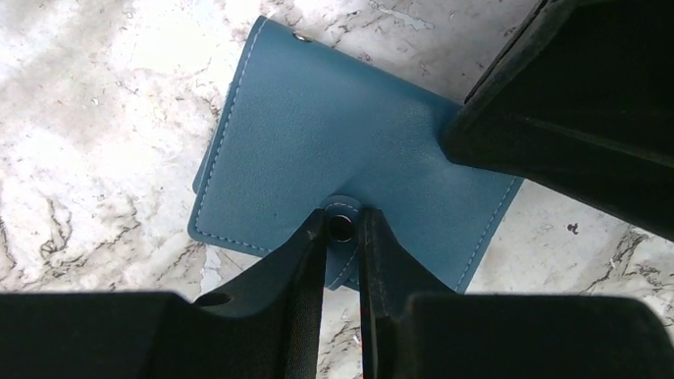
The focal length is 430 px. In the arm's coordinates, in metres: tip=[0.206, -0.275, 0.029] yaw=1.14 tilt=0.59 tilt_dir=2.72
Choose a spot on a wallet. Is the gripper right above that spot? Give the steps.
Wallet: at (325, 140)
Spot straight below the gripper: (346, 198)
Error right in the image ~ -0.006 m
Error up in the image ~ 0.027 m
Image right, in the arm's axes = (cos(yaw), sin(yaw)) = (cos(1.14), sin(1.14)) = (0.418, 0.909)
Image up, in the arm's axes = (-sin(yaw), cos(yaw)) = (-0.909, 0.418)
Move = error right * image right + error up * image up = -0.006 * (0.418, 0.909) + 0.027 * (-0.909, 0.418) = (-0.027, 0.006) m
Target = tip + move = (0.206, -0.275) + (-0.027, 0.006) = (0.179, -0.269) m
Distance to move = sqrt((-0.027)**2 + 0.006**2) = 0.028 m
Lined up (within 0.02 m)? 0.028 >= 0.02, so no
